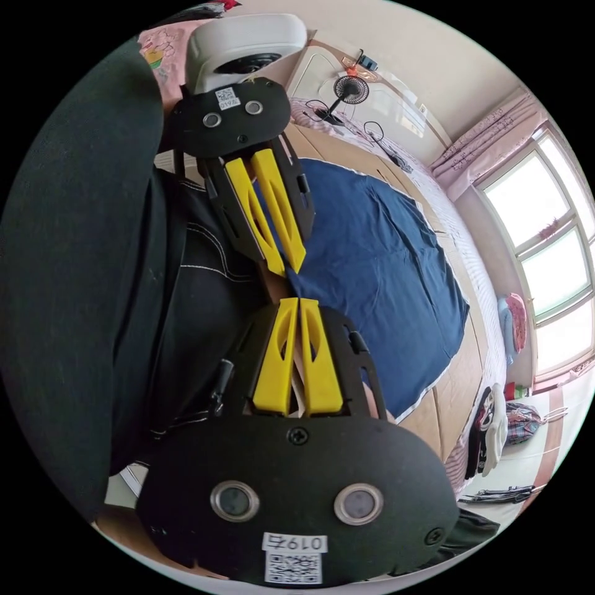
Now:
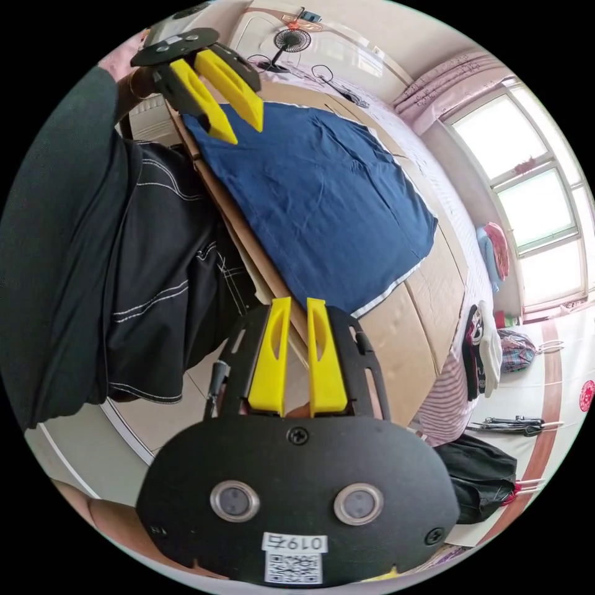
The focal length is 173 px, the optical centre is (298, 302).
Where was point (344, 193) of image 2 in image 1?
[396, 292]
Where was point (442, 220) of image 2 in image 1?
[472, 303]
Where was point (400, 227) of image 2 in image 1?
[438, 325]
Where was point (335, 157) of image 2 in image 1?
[390, 245]
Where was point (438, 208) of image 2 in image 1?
[468, 287]
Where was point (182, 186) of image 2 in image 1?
[235, 264]
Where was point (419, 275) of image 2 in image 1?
[446, 375]
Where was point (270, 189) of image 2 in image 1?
[330, 289]
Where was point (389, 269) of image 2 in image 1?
[423, 377]
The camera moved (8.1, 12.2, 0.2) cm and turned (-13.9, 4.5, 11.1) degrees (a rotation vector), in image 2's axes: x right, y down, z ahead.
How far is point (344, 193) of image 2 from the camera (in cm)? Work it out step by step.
Same point in image 1: (396, 292)
Lens distortion: too large to triangulate
Depth ~ 40.2 cm
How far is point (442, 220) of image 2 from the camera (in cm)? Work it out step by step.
Same point in image 1: (472, 303)
Lens distortion: too large to triangulate
Depth ~ 78.3 cm
